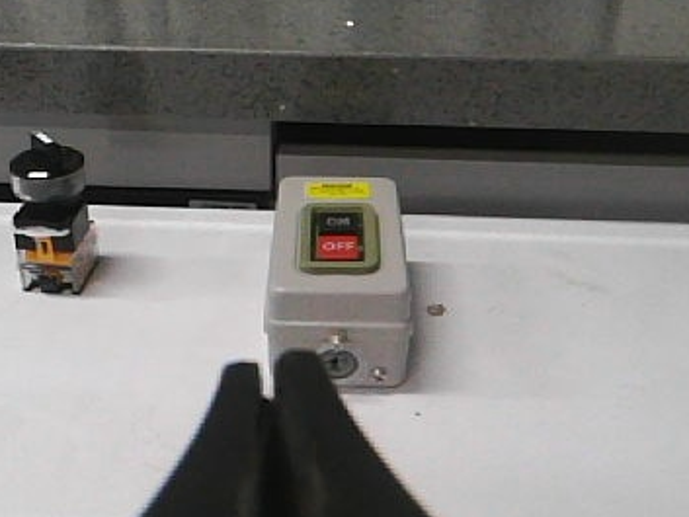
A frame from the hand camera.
Assess if the surface at 221,133 is at a larger distance from the camera than the surface at 457,393. Yes or no? yes
How much distance separates the camera from the surface at 403,465? 372 millimeters
What's the distance from my viewpoint to the surface at 342,8? 550 millimeters
How much distance separates the camera from the surface at 289,67? 484 millimeters
What's the depth of the surface at 623,287 in this frame? 480 millimeters
